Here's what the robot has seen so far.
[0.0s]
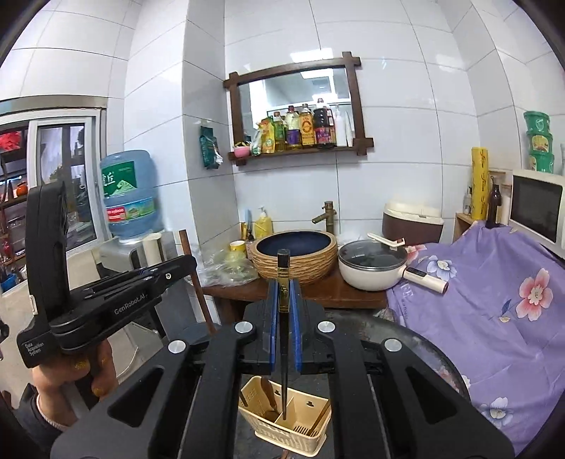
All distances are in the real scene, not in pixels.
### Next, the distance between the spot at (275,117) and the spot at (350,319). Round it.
My estimate is 97cm.

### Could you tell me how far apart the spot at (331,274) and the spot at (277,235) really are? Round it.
Around 35cm.

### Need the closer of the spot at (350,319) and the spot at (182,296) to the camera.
Looks like the spot at (350,319).

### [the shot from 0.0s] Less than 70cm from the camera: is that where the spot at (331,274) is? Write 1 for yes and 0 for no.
0

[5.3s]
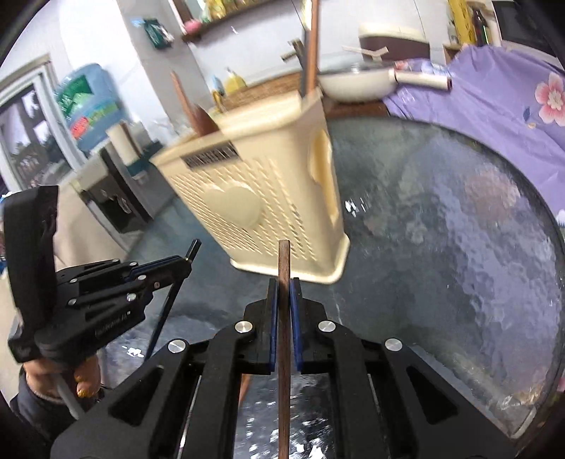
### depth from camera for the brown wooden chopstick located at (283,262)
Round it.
Approximately 13cm.

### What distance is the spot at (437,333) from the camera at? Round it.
The depth is 13cm.

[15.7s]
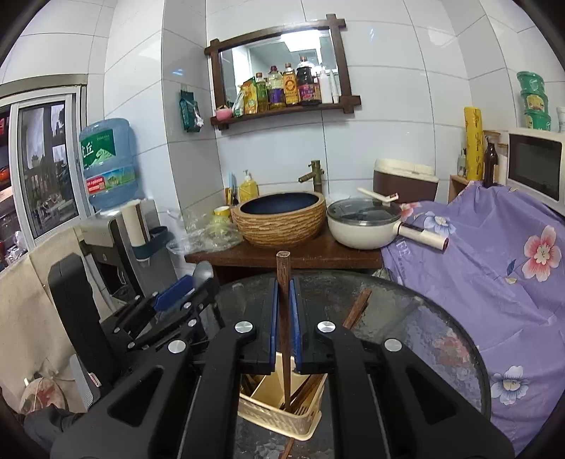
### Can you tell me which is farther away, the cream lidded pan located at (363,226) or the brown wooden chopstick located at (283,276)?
The cream lidded pan is further away.

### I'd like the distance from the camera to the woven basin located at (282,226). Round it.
76cm, roughly.

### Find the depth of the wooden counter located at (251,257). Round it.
Somewhere near 79cm.

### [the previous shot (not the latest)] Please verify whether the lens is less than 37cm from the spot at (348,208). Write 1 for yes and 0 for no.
1

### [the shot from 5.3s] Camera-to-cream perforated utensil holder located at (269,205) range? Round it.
15cm.

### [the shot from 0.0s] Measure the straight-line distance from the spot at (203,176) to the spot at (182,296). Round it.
That's roughly 62cm.

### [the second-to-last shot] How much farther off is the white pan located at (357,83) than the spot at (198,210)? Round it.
Close to 32cm.

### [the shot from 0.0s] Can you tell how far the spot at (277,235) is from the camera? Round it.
It's 112cm away.

